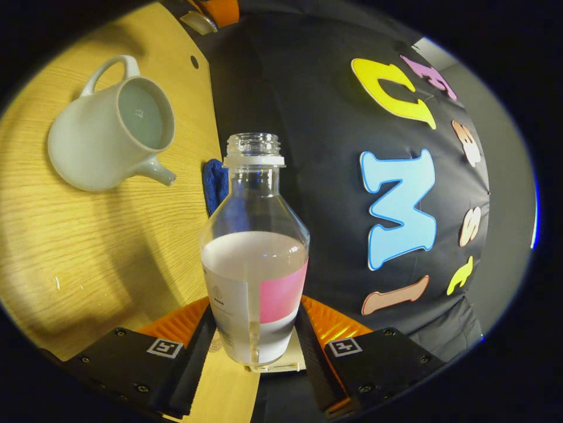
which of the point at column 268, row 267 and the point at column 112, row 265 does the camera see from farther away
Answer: point at column 112, row 265
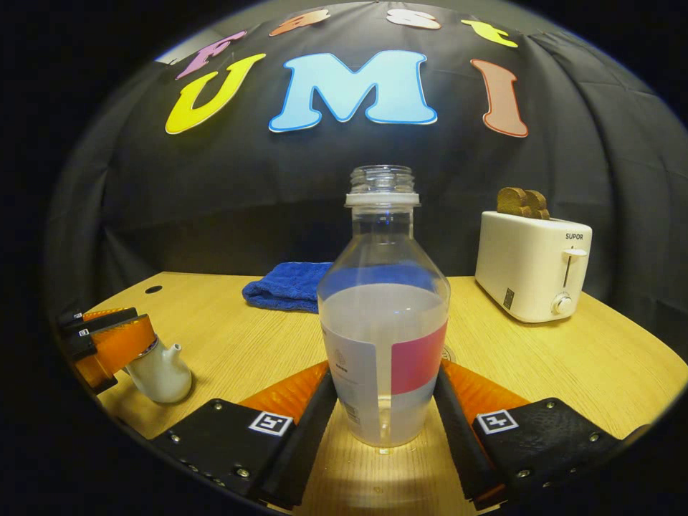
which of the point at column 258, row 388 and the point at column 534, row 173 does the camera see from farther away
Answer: point at column 534, row 173
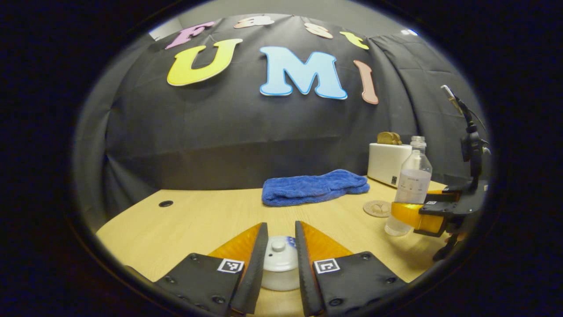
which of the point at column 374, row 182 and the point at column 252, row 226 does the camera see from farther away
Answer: point at column 374, row 182
